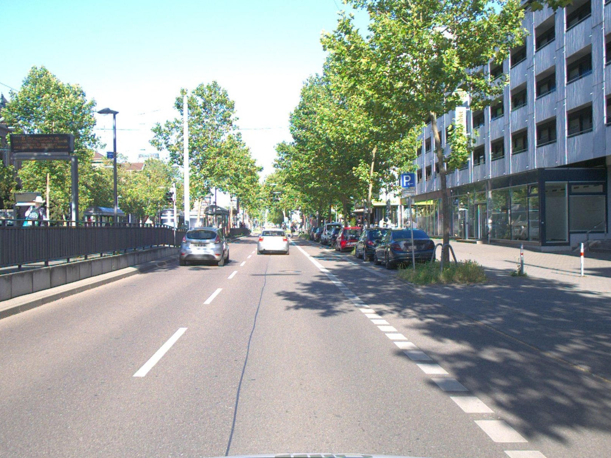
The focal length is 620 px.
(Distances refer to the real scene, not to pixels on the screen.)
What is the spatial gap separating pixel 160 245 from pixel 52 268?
1357cm

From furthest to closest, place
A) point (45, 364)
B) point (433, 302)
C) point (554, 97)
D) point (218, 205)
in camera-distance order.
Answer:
point (218, 205), point (554, 97), point (433, 302), point (45, 364)

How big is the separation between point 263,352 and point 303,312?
11.8 ft

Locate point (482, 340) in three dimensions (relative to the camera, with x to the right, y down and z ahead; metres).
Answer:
(2.40, 1.44, 8.42)

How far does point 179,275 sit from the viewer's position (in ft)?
60.4

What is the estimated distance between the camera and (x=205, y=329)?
8.89 meters

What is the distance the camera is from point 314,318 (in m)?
10.3

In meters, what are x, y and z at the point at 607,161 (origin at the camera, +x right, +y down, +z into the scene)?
(15.81, -3.37, 32.65)

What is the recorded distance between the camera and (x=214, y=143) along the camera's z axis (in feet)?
157

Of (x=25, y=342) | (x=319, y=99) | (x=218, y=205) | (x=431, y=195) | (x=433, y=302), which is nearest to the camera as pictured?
(x=25, y=342)

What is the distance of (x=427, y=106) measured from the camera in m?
16.5

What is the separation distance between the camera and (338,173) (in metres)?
43.6

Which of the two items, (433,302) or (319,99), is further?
(319,99)

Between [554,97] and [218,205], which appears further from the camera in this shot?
[218,205]

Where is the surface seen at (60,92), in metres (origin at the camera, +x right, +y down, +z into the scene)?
(-18.18, -9.67, 45.27)

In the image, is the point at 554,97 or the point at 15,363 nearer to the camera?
the point at 15,363

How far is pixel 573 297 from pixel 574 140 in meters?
23.0

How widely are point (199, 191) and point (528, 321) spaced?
128 feet

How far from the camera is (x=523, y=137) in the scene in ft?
142

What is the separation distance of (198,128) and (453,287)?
3432 centimetres

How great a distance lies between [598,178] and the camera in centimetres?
3256

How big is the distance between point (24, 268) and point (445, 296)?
348 inches

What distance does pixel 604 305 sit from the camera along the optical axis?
37.9 ft
